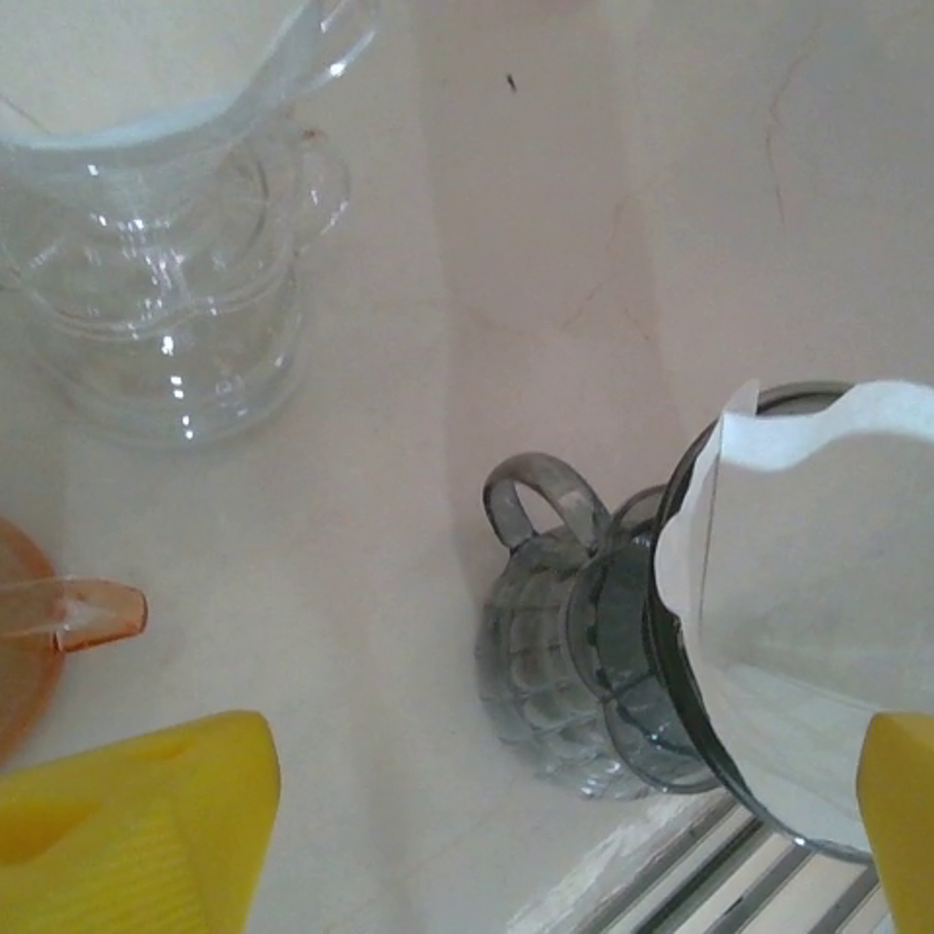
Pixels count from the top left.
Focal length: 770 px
1. gap between jaw tips and the white paper coffee filter at <857, 559> in cm? No need to be exact. Just the number.
14
